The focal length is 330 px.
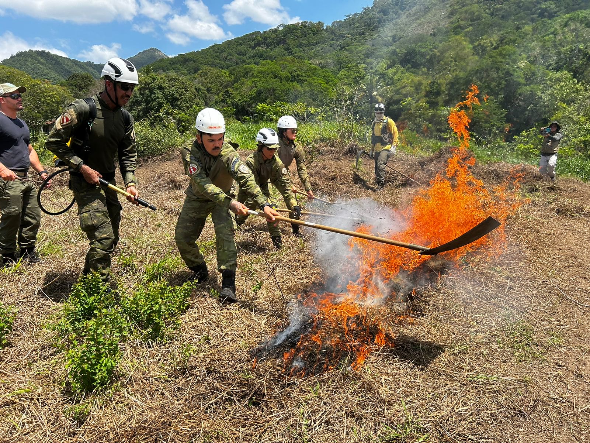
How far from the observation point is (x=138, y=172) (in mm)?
11938

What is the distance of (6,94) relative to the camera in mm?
4262

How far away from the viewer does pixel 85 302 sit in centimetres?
337

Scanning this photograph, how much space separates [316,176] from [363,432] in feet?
27.8

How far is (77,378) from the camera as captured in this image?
2.65 metres

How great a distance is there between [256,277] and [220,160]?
5.56 feet

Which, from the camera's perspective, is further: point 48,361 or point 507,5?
point 507,5

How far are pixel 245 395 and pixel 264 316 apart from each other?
103 cm

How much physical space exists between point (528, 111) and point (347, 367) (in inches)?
1156

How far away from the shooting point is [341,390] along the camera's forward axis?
115 inches

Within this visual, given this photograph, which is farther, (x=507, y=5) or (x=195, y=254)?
(x=507, y=5)

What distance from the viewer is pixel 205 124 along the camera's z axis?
12.2ft

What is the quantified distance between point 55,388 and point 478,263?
517 cm

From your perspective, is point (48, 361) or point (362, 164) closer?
point (48, 361)

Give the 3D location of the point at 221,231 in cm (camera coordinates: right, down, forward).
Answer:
(-88, 12, 398)

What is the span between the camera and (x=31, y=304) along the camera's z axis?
3.72 m

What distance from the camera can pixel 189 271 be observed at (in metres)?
4.67

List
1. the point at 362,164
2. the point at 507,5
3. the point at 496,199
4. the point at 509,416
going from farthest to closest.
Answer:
1. the point at 507,5
2. the point at 362,164
3. the point at 496,199
4. the point at 509,416

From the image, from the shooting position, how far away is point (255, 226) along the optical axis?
684 centimetres

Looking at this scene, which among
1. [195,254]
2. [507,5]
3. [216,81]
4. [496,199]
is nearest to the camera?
[195,254]

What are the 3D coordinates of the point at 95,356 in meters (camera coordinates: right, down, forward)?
(-1.63, 1.11, 2.71)

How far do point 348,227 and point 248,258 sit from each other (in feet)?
6.33

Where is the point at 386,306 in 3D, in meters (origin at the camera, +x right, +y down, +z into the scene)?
(1.08, 1.01, 3.92)
